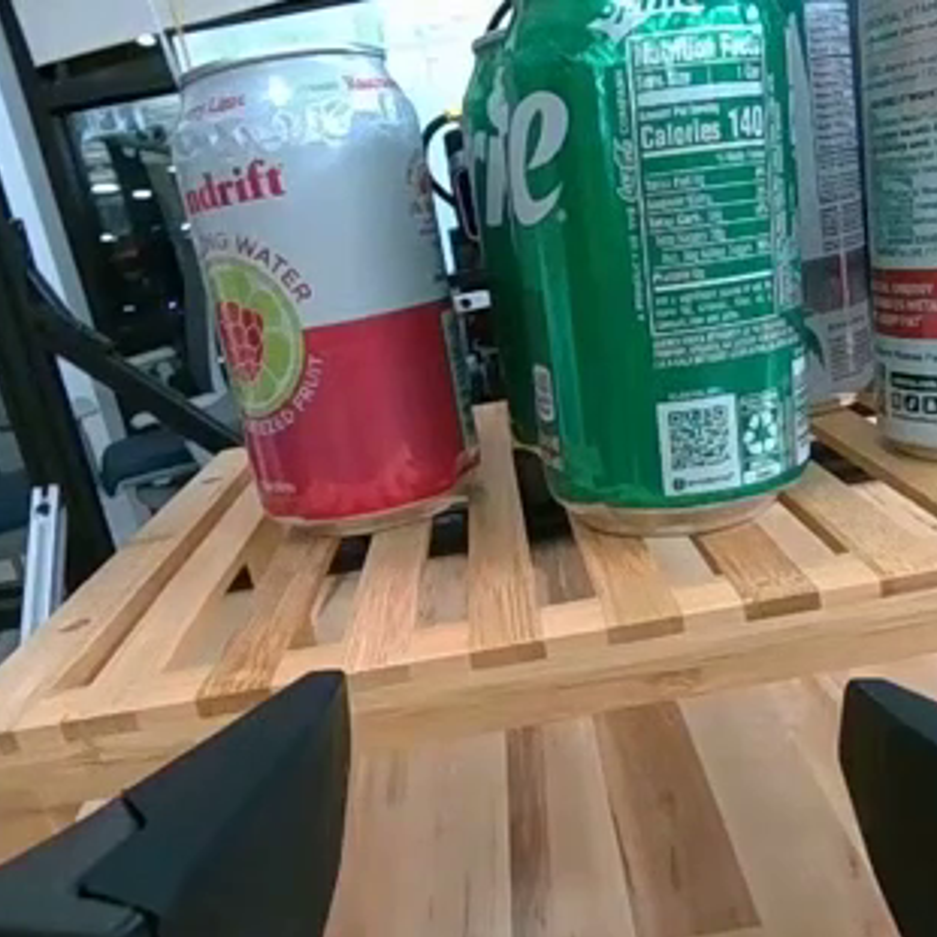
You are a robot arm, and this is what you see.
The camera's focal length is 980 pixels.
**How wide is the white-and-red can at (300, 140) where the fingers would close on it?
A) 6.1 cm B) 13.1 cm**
A

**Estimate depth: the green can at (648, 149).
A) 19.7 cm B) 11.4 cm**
A

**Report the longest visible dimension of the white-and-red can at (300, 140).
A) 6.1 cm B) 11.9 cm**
B

